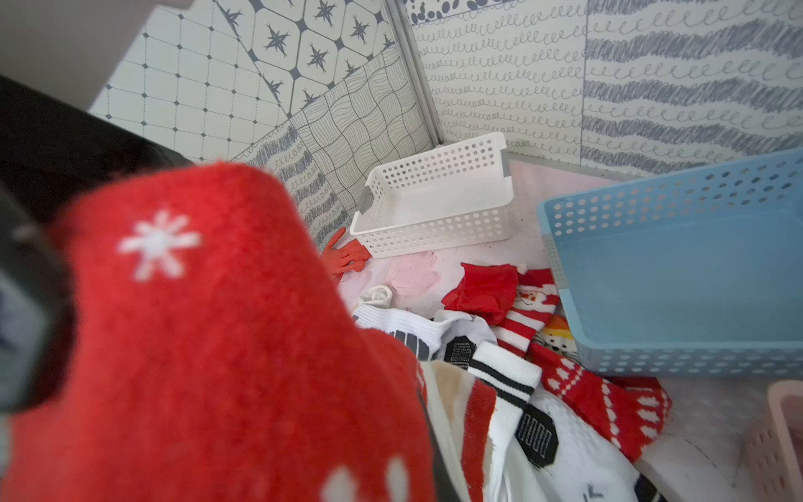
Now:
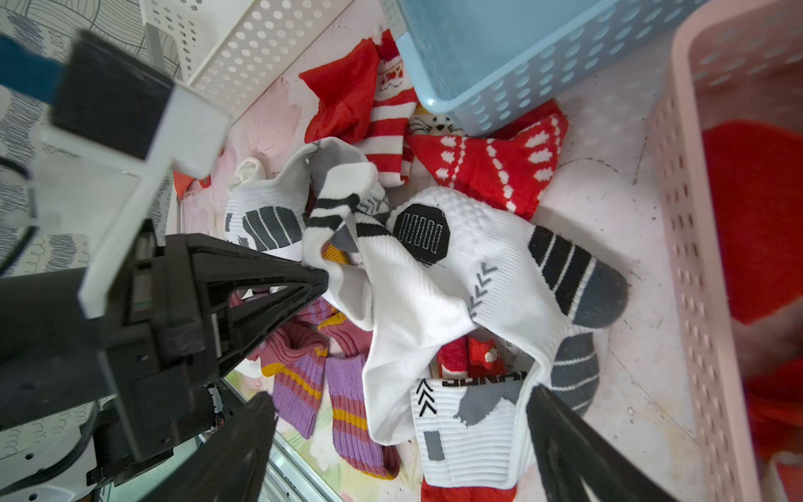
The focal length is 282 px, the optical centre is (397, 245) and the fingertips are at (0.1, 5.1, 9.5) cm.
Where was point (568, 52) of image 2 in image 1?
[681, 356]
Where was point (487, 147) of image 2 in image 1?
[602, 384]
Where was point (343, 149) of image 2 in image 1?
[484, 329]
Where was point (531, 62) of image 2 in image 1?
[656, 350]
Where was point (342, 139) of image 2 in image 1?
[486, 321]
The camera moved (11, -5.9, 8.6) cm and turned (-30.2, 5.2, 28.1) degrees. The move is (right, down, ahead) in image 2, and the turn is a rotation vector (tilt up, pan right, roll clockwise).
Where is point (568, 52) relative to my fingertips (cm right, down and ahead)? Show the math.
Match in image 1: (681, 356)
Lens distortion: small
Corrected for the turn = (681, 356) rotated by (30.2, -5.2, -28.1) degrees = (631, 68)
Disparity in x = 631 - 568 = 63 px
Pixels from centre = 631 - 397 = 234 px
Depth = (focal length × move right - pixels from centre × move ahead) / disparity = (282 × 11 - 234 × 8.6) / 63 = (3102 - 2012.4) / 63 = 1089.6 / 63 = 17.3 cm
Right of the camera ≈ 10.6 cm
Down from the camera ≈ -11.1 cm
Offset = (right, down, depth) - fingertips = (10.6, -11.1, 17.3) - (0.1, 5.1, 9.5) = (10.5, -16.2, 7.8) cm
Between the fingers? no
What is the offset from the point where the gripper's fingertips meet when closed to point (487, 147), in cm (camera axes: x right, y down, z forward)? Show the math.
Match in image 1: (602, 384)
Lens distortion: small
Corrected for the turn = (602, 384) rotated by (30.2, -5.2, -28.1) degrees = (565, 132)
Disparity in x = 565 - 487 = 78 px
Pixels from centre = 565 - 397 = 168 px
Depth = (focal length × move right - pixels from centre × move ahead) / disparity = (282 × 11 - 168 × 8.6) / 78 = (3102 - 1444.8) / 78 = 1657.2 / 78 = 21.2 cm
Right of the camera ≈ 6.8 cm
Down from the camera ≈ -6.9 cm
Offset = (right, down, depth) - fingertips = (6.8, -6.9, 21.2) - (0.1, 5.1, 9.5) = (6.7, -12.0, 11.7) cm
Between the fingers? no
